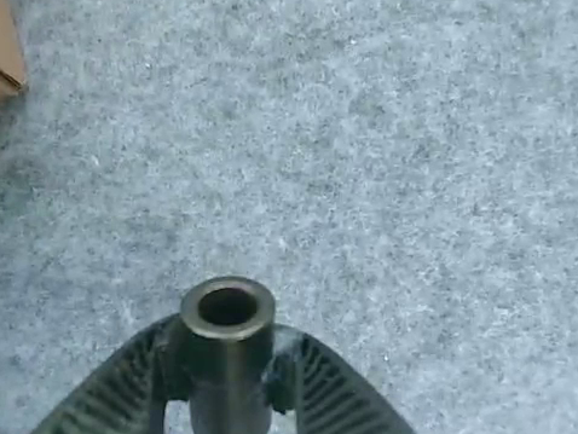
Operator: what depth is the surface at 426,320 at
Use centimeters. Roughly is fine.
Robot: 16 cm.
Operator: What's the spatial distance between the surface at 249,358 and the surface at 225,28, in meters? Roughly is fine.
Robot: 0.11 m.
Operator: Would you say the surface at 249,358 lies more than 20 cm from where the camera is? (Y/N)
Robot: N.
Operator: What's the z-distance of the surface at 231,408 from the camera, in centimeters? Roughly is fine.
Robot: 11 cm.
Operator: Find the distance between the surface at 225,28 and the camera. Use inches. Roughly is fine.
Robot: 7 in.
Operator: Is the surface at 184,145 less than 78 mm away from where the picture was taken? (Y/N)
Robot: N.
